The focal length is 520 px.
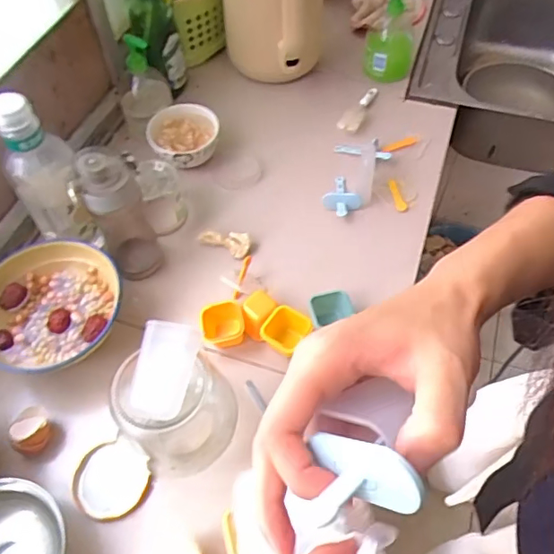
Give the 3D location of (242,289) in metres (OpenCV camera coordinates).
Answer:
(-0.045, 0.016, 0.675)

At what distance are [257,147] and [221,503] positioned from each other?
52.7 cm

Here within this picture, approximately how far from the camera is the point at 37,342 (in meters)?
0.63

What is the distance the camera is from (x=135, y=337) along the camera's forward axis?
0.68 meters

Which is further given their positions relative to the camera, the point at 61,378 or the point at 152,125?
the point at 152,125

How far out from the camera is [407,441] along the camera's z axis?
0.21 m

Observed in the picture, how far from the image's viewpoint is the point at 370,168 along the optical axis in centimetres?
75.9

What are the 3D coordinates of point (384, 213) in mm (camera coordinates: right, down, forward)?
(159, -94, 766)

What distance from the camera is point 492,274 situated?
275 millimetres

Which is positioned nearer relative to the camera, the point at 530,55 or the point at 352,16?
the point at 352,16

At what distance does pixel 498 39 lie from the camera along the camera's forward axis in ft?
3.75

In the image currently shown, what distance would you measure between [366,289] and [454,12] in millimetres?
669

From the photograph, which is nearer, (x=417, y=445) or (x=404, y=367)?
(x=417, y=445)

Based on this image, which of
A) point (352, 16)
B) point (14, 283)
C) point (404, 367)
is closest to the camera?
point (404, 367)

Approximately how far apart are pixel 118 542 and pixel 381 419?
43.9cm

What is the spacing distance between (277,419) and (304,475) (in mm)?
26

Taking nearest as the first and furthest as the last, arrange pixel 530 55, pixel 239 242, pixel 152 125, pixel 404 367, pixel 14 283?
pixel 404 367 → pixel 14 283 → pixel 239 242 → pixel 152 125 → pixel 530 55

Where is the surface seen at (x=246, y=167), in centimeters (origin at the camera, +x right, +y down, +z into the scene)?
(-4.9, -17.5, 82.1)

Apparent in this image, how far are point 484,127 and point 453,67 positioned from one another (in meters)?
0.13

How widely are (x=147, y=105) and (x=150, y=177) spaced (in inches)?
7.04

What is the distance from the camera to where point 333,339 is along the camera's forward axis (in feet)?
0.80

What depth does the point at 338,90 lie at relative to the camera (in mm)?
917

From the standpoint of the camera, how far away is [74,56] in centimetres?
75.1
